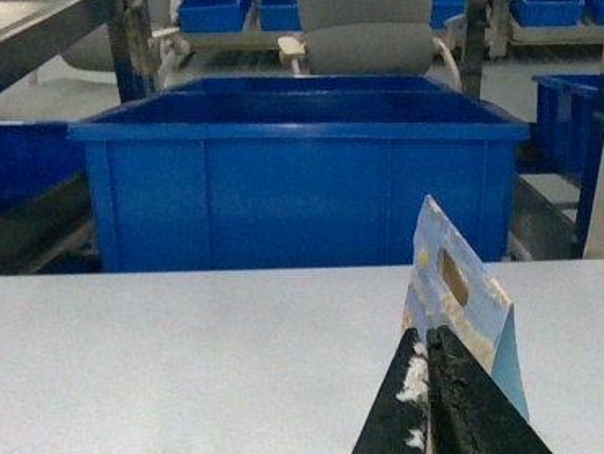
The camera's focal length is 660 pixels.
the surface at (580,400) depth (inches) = 18.6
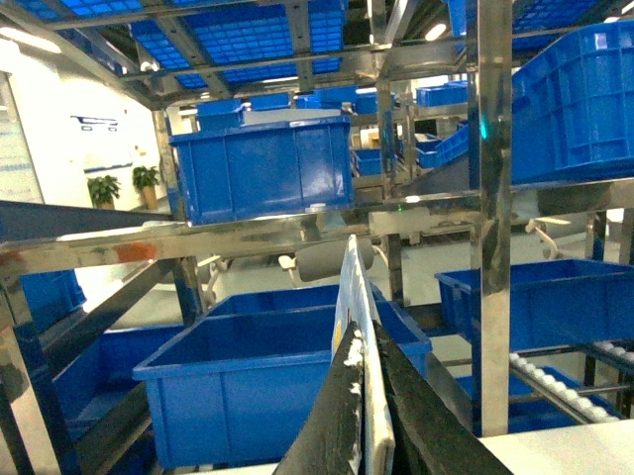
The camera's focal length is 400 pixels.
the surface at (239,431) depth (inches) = 25.1
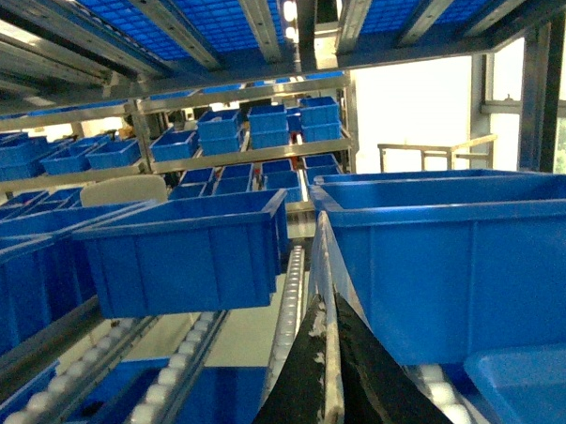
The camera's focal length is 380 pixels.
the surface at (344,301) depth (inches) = 3.5
